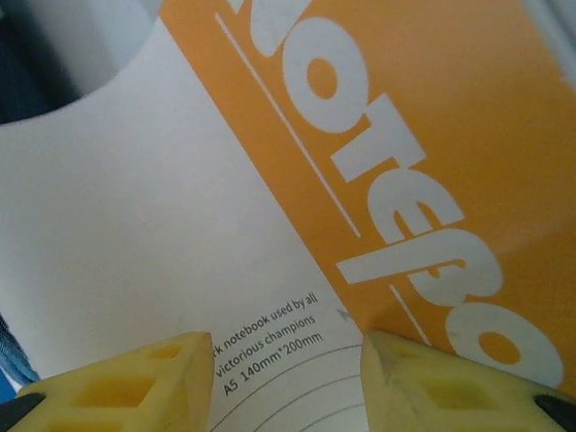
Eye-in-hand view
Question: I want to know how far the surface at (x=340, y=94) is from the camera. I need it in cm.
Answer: 6.7 centimetres from the camera.

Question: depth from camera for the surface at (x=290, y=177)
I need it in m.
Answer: The surface at (x=290, y=177) sits about 0.088 metres away.

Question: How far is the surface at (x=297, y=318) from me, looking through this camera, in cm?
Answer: Somewhere near 11.0 centimetres.

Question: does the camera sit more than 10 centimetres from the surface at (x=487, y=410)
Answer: no

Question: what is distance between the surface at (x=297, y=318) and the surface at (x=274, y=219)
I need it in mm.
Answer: 28 millimetres

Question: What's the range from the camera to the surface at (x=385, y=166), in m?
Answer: 0.068 metres from the camera.

